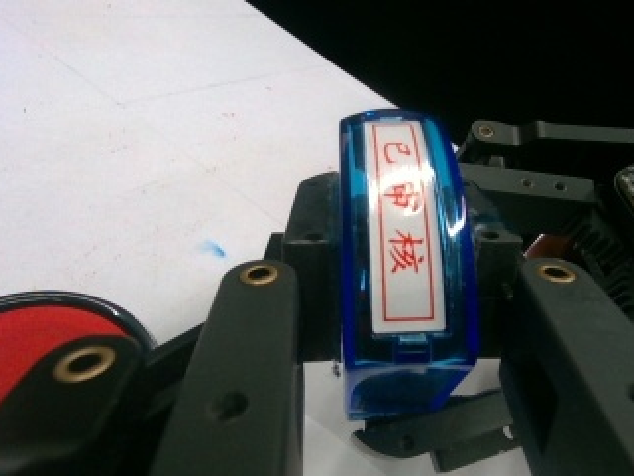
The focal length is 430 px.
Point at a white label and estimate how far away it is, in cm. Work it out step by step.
Position in the image: (405, 246)
Endpoints: (369, 228), (437, 225)
Apparent size = √((437 − 369)² + (228 − 225)²) = 68 px
Physical size ≈ 1.2 cm
Distance from the camera = focal length × physical size ÷ apparent size = 430 × 1.2 ÷ 68 = 7.6 cm
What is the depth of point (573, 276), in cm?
7.6
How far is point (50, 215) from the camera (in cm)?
18.4
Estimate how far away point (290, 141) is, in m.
0.32
